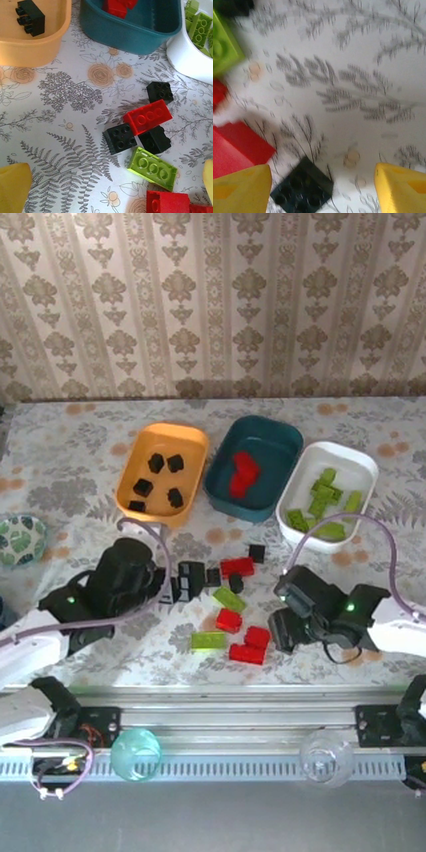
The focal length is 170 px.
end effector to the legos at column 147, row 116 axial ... 5 inches
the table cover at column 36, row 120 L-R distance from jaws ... Left by 4 inches
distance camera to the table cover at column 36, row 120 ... 8 inches
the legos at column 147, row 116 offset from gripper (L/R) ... Right by 2 inches
